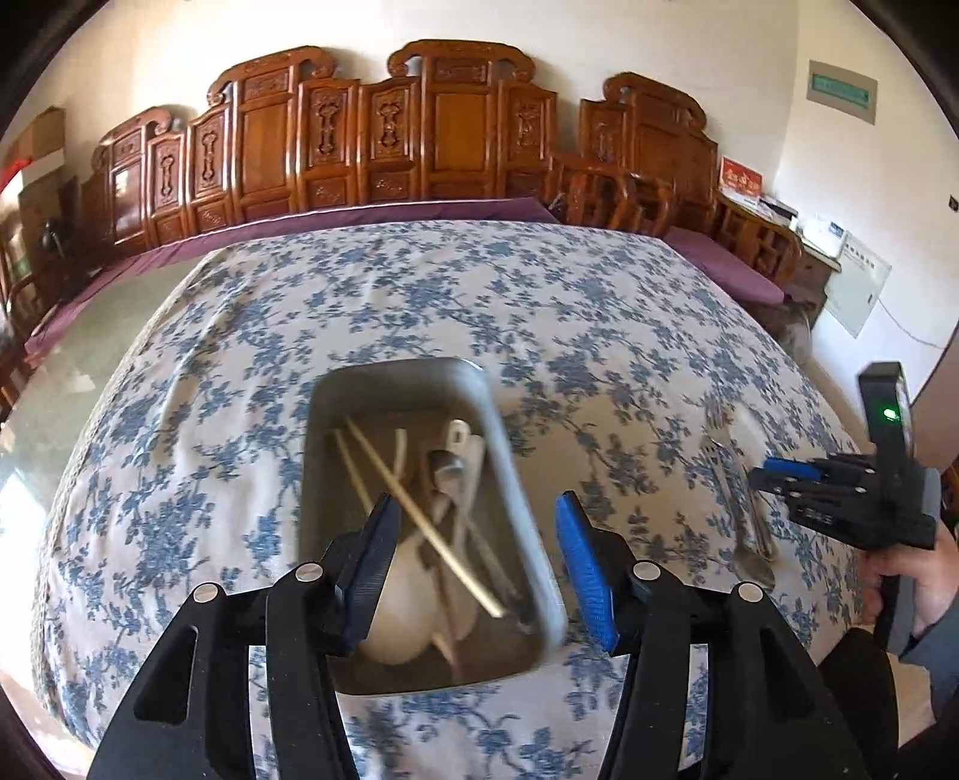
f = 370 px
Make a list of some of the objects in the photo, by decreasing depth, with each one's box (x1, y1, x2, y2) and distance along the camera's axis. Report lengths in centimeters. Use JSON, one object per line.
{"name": "purple seat cushion", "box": [26, 197, 558, 359], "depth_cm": 110.3}
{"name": "carved wooden armchair", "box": [579, 73, 802, 288], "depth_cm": 105.5}
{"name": "carved wooden armchair", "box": [544, 154, 674, 237], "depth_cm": 92.7}
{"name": "purple seat cushion", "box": [664, 227, 785, 305], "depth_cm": 90.0}
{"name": "metal fork", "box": [704, 394, 778, 562], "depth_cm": 31.4}
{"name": "gray rectangular tray", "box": [298, 358, 567, 695], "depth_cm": 28.3}
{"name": "metal spoon", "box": [427, 449, 521, 607], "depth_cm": 25.5}
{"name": "metal spoon", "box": [701, 436, 776, 592], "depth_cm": 21.3}
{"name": "wooden chopstick", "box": [345, 418, 506, 618], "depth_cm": 16.2}

